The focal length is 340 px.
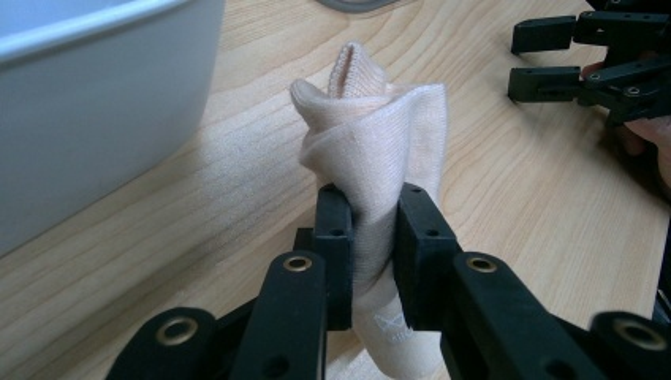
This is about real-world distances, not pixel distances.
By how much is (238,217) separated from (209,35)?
0.068m

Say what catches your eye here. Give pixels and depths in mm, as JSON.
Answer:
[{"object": "cloth", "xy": [372, 159], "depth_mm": 86}]

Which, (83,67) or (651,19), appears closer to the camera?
(83,67)

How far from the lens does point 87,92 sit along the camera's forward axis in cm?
7.0

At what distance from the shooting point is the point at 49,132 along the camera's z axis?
0.234 ft

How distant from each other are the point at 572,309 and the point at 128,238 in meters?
0.216

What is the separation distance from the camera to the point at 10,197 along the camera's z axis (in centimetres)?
8.0

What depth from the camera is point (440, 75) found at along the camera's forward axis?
0.224 metres

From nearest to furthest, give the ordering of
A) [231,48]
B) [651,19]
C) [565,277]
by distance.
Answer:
[231,48], [565,277], [651,19]

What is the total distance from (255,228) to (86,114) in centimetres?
7.3

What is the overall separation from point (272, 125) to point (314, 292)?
111 millimetres

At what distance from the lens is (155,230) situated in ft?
0.399

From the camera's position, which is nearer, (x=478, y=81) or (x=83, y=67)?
(x=83, y=67)

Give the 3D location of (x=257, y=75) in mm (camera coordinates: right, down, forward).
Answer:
(-38, -56, 166)

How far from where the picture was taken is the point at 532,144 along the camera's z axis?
23.2cm

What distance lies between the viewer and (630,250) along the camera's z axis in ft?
0.746

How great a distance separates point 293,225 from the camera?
143 millimetres

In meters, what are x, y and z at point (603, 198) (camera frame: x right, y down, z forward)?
(0.189, 0.006, 0.240)
